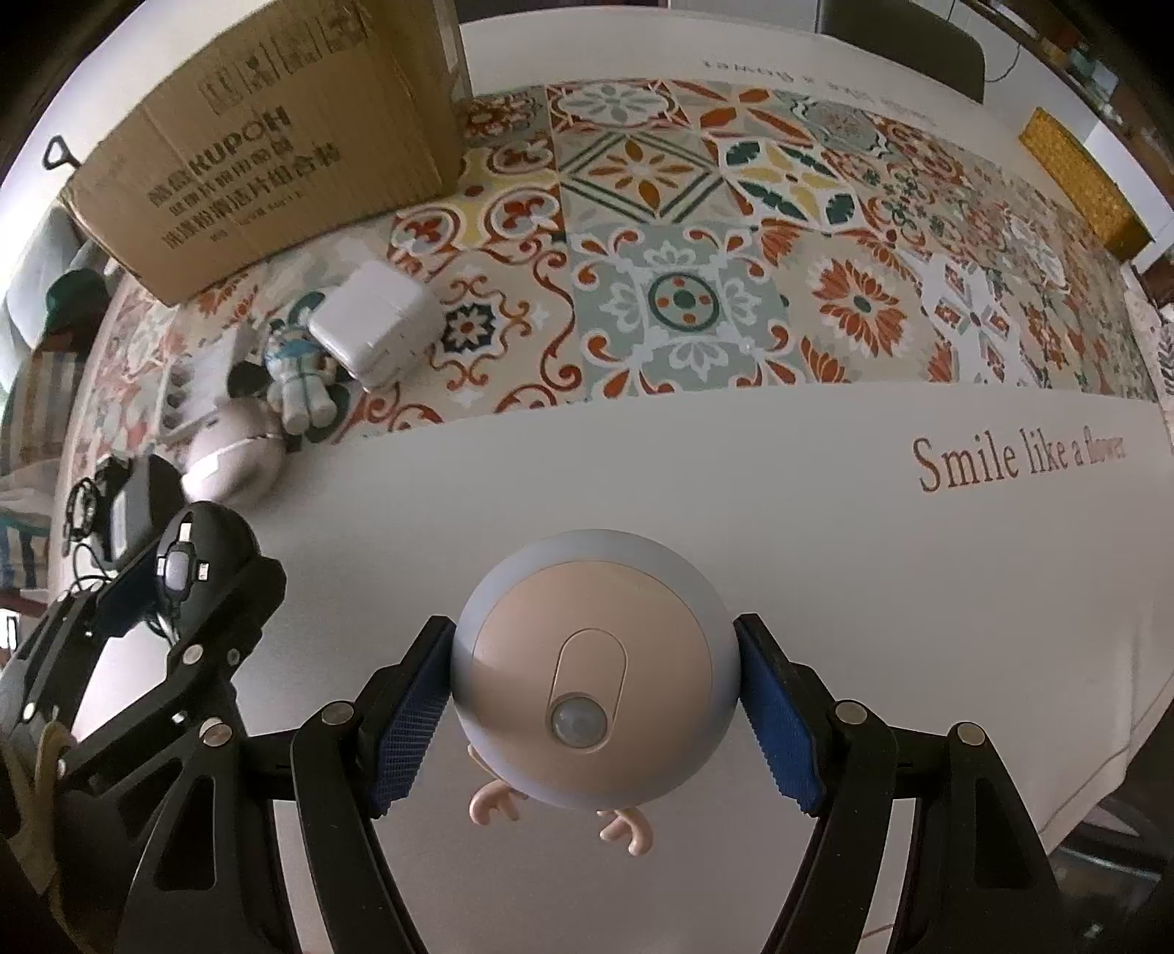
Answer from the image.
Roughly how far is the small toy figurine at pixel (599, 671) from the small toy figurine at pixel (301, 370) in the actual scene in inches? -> ~6.5 in
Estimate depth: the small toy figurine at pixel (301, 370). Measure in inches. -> Around 6.0 in.
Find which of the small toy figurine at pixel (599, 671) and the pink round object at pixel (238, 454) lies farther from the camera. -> The pink round object is further.
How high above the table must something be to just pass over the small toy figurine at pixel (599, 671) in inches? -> It reaches 2.3 in.
